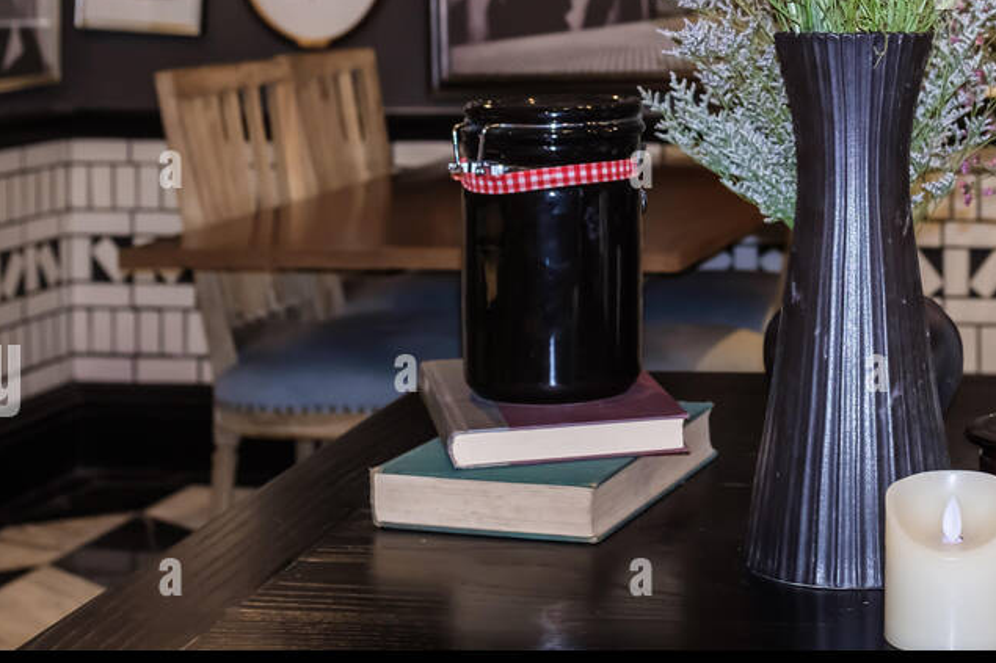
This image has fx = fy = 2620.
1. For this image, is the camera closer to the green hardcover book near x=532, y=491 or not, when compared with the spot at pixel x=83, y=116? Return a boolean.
true
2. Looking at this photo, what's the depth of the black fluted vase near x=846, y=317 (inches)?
~57.5 in
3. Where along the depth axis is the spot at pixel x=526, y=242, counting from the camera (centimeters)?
~159.6 cm
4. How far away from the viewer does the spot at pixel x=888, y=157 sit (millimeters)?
~1468 mm
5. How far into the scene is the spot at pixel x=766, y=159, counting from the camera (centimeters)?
~167.7 cm
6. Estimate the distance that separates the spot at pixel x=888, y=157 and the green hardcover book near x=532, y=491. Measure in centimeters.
~29.6 cm
